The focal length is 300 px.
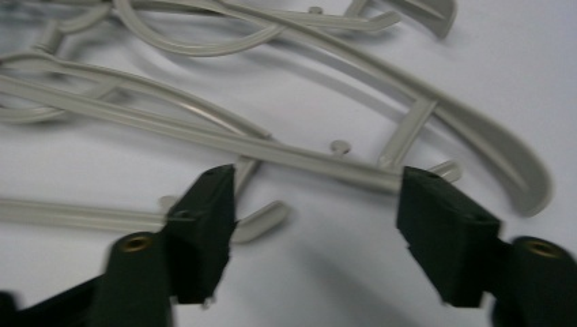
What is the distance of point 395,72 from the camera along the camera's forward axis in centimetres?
18.2

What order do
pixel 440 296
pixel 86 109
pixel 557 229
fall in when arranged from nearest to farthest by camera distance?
pixel 440 296 < pixel 557 229 < pixel 86 109

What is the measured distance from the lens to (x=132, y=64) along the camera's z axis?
0.212 metres

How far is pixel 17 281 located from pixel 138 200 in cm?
6.4

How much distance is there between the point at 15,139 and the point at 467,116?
0.889 feet

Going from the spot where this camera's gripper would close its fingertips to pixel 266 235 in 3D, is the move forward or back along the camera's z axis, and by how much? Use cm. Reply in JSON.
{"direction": "forward", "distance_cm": 3.6}

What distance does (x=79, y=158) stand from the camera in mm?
174

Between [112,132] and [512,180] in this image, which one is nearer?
[512,180]

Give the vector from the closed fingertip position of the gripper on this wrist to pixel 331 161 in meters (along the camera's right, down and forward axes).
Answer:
(0.015, -0.010, 0.048)

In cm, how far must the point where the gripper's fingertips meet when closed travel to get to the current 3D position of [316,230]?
4.4

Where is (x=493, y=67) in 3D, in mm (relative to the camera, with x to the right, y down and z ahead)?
(138, -65, 196)

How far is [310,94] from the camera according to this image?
7.56 inches

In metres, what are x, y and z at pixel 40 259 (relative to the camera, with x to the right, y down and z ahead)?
(-0.123, 0.047, 0.146)

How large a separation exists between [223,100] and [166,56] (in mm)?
64

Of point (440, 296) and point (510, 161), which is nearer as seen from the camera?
point (440, 296)

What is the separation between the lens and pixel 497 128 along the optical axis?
161mm

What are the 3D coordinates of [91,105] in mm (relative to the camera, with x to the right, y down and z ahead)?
(-119, -36, 179)

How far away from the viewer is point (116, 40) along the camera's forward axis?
226 millimetres

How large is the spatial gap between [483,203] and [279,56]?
0.156 metres

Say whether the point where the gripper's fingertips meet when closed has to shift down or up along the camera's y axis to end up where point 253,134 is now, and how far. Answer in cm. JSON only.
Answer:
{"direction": "up", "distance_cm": 2.6}

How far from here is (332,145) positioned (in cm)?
17.2

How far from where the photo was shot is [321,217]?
0.496 ft

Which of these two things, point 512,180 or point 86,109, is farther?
point 86,109

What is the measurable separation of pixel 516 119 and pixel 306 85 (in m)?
0.128

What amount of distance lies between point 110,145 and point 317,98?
0.429 ft

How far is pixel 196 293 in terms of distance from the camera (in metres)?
0.068

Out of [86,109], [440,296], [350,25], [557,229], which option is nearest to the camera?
[440,296]
